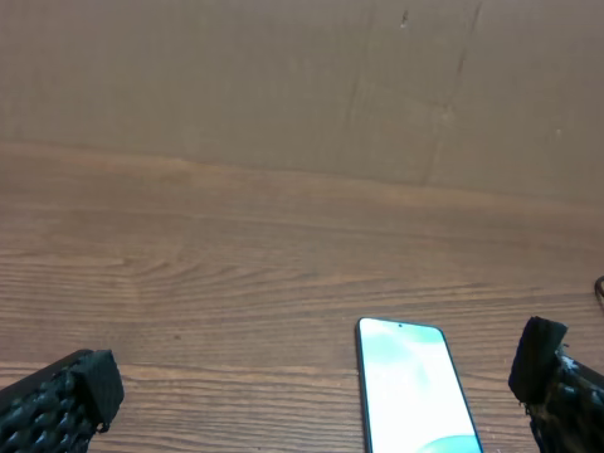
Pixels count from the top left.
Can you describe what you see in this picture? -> A phone with a lit, pale screen lies on a brown wood-grain surface in front of a plain brown backdrop, with black textured gripper fingers at the lower left and right edges.
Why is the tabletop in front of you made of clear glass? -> It isn't glass; it has a brown wood-grain surface.
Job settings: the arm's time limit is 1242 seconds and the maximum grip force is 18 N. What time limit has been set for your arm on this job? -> 1242 seconds
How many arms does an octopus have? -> An octopus has eight arms.
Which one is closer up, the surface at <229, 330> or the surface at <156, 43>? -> The surface at <229, 330>.
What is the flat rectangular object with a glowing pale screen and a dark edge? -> It looks like a smartphone lying face up.
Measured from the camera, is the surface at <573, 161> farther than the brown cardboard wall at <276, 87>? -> Yes.
